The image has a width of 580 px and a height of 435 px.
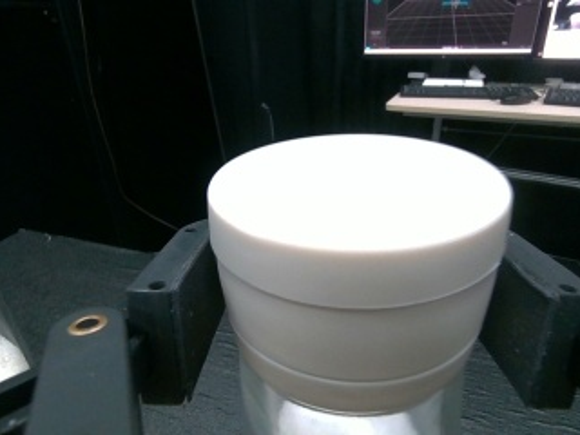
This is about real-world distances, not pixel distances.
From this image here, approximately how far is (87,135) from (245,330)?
1.448 metres

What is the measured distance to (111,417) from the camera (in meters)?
0.049

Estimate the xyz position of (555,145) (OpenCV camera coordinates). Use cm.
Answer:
(111.0, -30.0, 158.9)

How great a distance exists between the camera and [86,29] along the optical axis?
122.2cm

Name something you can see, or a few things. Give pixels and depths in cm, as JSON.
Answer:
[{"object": "lid", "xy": [359, 202], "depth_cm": 7.1}]

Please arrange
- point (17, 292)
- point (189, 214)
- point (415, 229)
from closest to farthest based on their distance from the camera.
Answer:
point (415, 229) < point (17, 292) < point (189, 214)

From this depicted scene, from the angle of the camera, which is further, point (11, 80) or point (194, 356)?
point (11, 80)

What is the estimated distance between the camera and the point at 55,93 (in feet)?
3.974

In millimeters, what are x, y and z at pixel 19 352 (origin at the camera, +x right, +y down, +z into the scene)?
(-129, 64, 192)

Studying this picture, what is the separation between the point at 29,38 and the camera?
112.5 centimetres

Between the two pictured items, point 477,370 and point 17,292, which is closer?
point 477,370

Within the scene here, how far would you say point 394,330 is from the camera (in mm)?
65

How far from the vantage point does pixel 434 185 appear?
0.248 ft

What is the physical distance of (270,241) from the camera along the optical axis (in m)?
0.063

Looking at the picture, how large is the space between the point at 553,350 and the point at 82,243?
38.2cm

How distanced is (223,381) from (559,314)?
0.618ft

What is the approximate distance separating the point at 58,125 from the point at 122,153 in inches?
8.69

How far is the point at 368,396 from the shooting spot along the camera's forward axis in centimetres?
7.1
